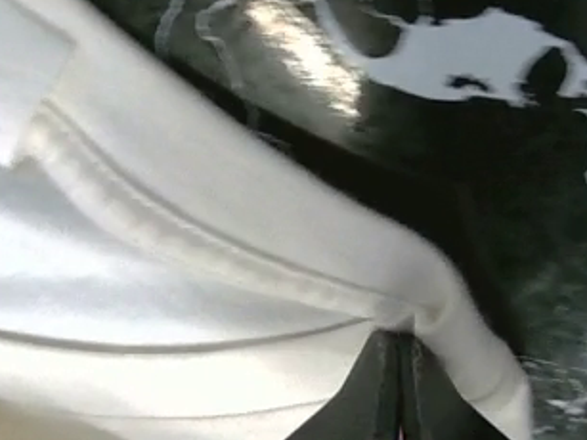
Q: Compute the depth of the surface at column 385, row 316 in camera coordinates.
A: 5.7 inches
Q: How much distance separates the camera from the surface at column 536, row 171?
A: 4.7 inches
Q: Ranking the surface at column 480, row 234 and the surface at column 39, row 358 by distance from the camera, which comes out farther?
A: the surface at column 39, row 358
Q: What is the direct line distance between the surface at column 429, row 418 and the surface at column 385, row 316?
A: 1.9 inches
Q: Need to know if the surface at column 429, row 418 is further from the camera than the surface at column 50, row 439. (yes/no)
A: no
